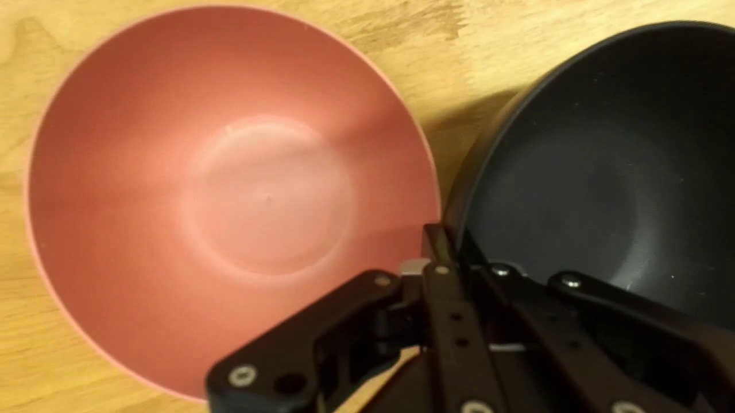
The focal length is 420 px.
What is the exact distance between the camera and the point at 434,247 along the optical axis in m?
0.146

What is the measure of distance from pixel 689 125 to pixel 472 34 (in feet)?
0.359

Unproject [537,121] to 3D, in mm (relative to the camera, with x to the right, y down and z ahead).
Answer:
(78, -41, 195)

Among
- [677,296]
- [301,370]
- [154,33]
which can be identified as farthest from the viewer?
[677,296]

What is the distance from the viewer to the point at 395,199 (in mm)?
213

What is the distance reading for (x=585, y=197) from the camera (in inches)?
8.49

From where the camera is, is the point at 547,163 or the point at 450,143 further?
the point at 450,143

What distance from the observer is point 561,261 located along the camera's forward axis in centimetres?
21.9

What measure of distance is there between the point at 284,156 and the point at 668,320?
0.603 feet

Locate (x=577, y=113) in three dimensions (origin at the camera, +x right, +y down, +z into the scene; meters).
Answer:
(0.097, -0.044, 0.197)

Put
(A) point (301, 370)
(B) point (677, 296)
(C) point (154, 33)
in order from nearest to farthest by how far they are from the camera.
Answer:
1. (A) point (301, 370)
2. (C) point (154, 33)
3. (B) point (677, 296)

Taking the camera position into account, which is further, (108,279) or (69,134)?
(108,279)

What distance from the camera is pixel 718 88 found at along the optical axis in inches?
6.74

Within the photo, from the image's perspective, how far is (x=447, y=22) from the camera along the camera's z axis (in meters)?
0.218

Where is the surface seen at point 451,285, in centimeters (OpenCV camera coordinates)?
(2.3, 2.2, 11.8)

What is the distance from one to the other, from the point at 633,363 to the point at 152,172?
0.221 m

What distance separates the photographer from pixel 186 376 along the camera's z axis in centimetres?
20.3

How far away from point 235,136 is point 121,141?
0.177ft

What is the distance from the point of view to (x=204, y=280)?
0.777 feet

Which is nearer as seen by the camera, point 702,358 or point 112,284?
point 702,358

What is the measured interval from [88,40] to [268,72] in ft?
0.334

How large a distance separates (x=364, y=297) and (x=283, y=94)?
139 mm

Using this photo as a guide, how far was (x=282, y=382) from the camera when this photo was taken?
0.086 meters
